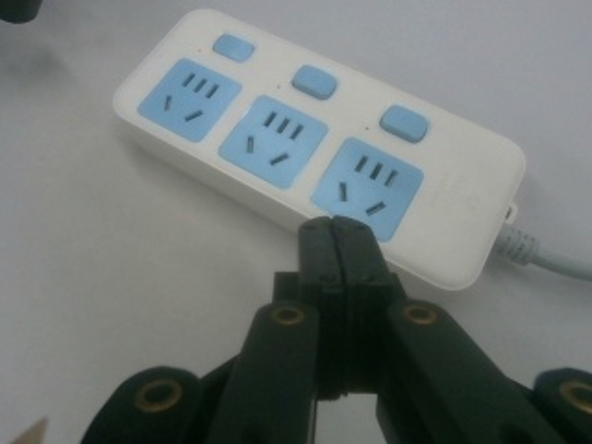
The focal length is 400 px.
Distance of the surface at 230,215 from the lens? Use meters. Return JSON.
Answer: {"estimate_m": 0.183}
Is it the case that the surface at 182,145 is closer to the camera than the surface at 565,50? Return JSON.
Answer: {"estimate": true}
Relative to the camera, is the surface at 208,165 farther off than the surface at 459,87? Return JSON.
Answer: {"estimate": false}
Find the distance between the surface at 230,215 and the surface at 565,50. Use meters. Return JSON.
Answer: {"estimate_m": 0.197}
